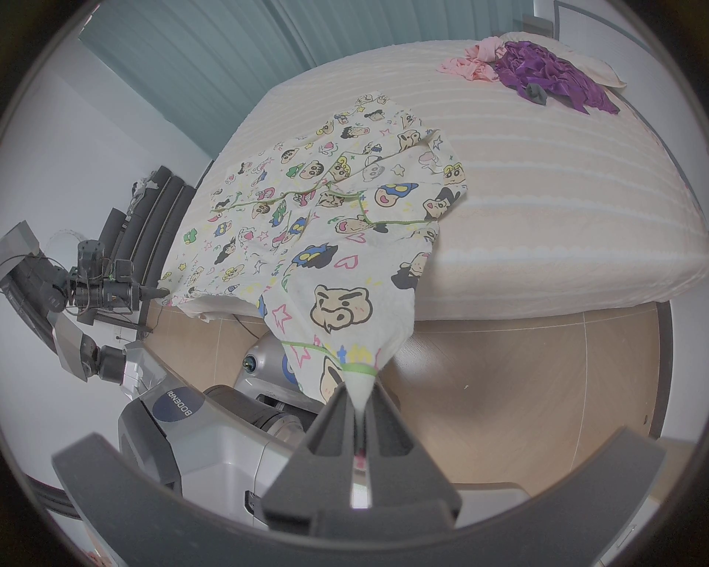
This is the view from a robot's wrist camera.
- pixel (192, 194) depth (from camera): 157.0 cm.
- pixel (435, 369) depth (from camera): 53.9 cm.
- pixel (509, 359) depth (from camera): 46.6 cm.
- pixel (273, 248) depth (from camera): 25.0 cm.
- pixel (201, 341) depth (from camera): 93.5 cm.
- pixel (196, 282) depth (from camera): 27.1 cm.
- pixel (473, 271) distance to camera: 20.5 cm.
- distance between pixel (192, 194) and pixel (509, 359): 277.1 cm.
